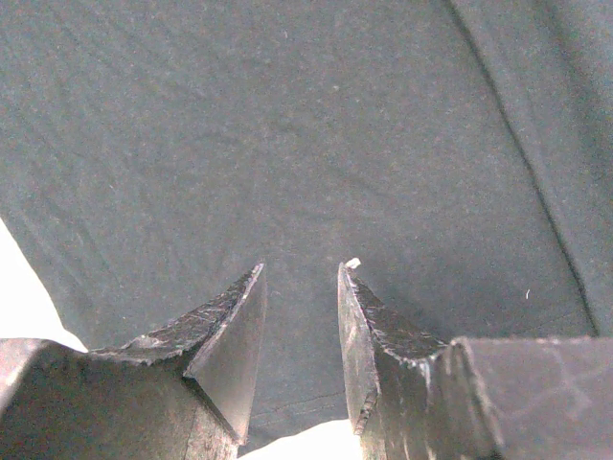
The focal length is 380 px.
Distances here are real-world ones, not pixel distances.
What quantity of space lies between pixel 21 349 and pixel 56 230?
0.792 feet

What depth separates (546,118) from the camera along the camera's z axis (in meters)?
0.183

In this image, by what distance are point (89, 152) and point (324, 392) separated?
200 mm

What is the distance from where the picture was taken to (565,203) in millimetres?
189

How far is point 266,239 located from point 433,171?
0.098 metres

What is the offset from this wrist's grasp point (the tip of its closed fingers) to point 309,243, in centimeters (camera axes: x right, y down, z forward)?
(0.3, -1.0, 6.3)

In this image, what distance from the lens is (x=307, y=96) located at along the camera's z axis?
19.6 centimetres

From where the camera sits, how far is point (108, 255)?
0.760ft

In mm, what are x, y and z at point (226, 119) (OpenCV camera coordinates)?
(-48, -59, 205)

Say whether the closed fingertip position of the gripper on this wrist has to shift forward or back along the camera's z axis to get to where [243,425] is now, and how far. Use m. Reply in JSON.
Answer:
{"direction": "back", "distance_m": 0.040}

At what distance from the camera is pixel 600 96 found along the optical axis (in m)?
0.178

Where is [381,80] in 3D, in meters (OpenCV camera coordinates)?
(0.034, -0.075, 0.190)

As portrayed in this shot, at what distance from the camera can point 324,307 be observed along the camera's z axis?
21.8 cm

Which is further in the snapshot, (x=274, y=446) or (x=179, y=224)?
(x=274, y=446)

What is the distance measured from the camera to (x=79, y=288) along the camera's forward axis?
0.787ft

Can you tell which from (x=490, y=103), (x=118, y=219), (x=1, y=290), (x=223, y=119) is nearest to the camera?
(x=490, y=103)

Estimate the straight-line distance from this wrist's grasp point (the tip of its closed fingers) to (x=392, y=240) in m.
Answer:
0.074

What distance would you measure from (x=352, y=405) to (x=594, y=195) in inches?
6.67

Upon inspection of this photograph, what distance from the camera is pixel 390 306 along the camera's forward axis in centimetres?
21.2

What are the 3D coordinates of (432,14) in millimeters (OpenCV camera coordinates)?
(57, -103, 181)

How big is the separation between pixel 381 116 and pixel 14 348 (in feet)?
0.604

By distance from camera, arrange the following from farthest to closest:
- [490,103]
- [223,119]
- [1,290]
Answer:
[1,290], [223,119], [490,103]

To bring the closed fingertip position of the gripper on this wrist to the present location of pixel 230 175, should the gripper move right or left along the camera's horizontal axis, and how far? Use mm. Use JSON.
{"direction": "left", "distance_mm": 42}

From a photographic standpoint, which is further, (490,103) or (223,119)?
(223,119)

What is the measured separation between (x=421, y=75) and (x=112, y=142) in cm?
17.5

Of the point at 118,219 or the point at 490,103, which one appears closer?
the point at 490,103

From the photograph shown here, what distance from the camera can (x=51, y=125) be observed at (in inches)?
8.62
